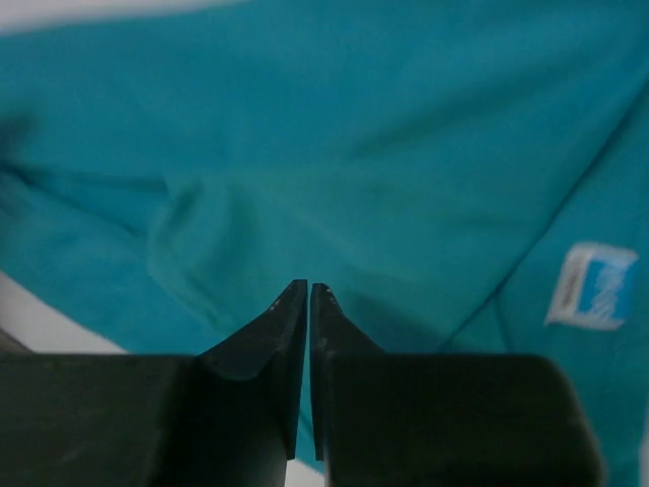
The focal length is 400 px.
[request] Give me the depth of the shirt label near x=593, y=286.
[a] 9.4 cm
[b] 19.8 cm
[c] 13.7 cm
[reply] [c]
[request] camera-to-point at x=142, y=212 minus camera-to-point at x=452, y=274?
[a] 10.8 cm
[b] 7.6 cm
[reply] [a]
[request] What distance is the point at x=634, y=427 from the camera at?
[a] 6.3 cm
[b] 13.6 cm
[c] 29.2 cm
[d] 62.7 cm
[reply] [b]
